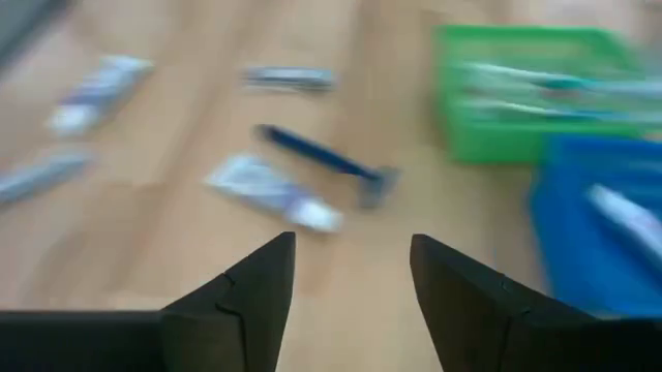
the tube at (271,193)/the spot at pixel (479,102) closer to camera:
The tube at (271,193)
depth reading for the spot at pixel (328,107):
30.1 centimetres
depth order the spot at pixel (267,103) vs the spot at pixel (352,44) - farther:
The spot at pixel (352,44)
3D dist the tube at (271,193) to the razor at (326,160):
5.0 centimetres
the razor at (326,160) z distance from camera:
25.5 centimetres
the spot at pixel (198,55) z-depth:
33.2 centimetres
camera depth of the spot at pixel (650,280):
22.5 centimetres
